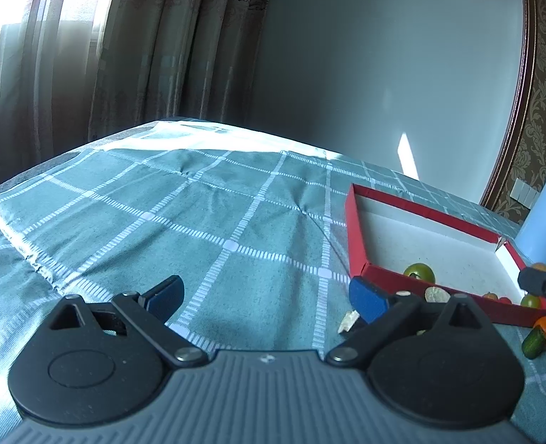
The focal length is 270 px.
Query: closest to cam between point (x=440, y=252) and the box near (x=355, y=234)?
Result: box near (x=355, y=234)
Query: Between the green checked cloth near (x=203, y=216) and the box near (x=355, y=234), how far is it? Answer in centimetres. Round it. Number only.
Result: 15
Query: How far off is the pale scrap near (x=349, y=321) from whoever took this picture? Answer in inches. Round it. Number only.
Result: 6
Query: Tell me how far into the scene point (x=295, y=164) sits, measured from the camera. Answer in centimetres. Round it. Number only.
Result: 46
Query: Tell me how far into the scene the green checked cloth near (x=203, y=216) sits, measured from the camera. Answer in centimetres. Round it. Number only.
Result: 26
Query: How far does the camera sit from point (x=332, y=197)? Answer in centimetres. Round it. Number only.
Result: 38
